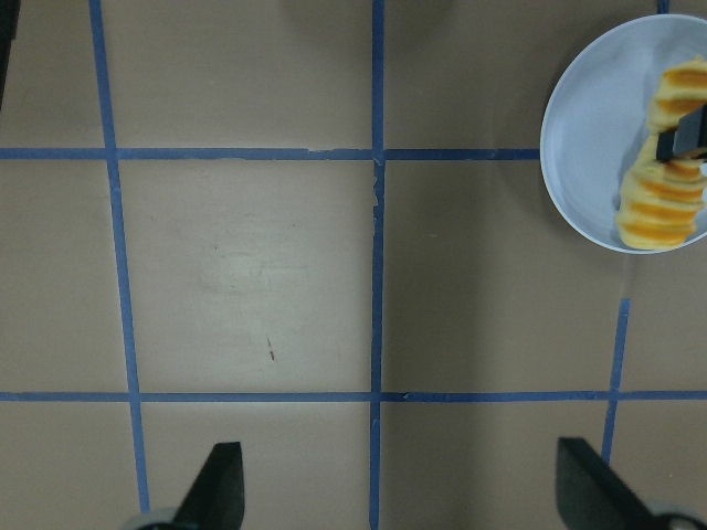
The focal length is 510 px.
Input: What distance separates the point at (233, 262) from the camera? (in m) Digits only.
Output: 0.484
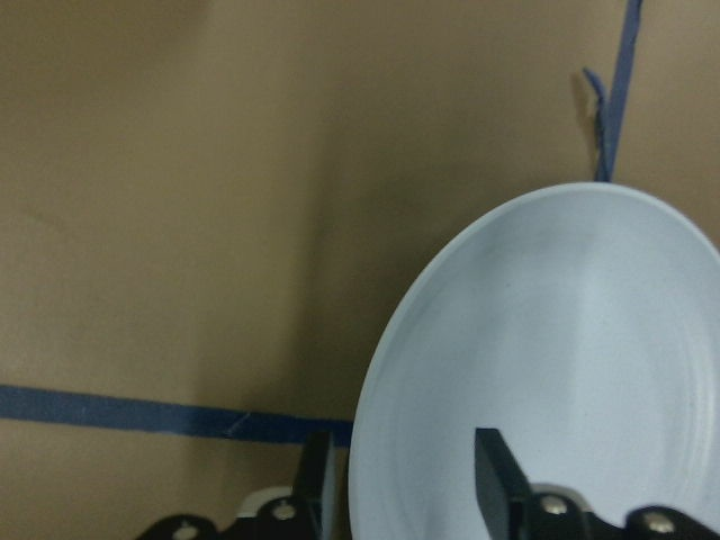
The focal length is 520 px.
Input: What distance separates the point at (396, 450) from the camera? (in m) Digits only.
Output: 0.201
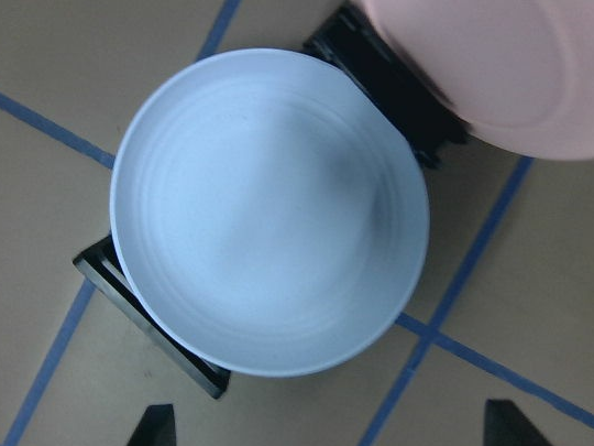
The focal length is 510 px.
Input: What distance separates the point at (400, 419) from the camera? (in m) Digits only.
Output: 0.407
